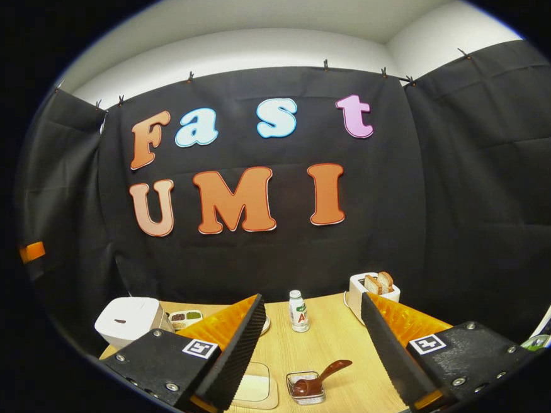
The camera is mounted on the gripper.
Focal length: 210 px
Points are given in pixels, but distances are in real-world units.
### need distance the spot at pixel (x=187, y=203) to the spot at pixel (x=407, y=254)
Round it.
1.17 metres

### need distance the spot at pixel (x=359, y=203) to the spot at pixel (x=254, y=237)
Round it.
0.53 metres

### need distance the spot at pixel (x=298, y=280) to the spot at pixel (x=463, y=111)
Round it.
1.26 metres

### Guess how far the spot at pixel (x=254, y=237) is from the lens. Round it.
0.90 metres

